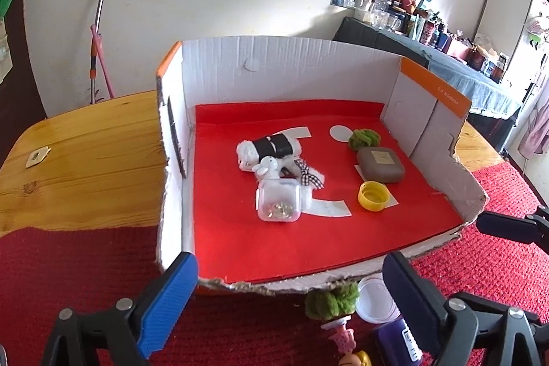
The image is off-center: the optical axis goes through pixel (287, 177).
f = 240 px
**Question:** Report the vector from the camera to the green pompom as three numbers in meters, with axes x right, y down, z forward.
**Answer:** (0.083, -0.055, 0.261)

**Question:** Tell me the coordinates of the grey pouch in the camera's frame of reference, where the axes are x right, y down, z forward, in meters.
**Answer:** (0.093, -0.017, 0.235)

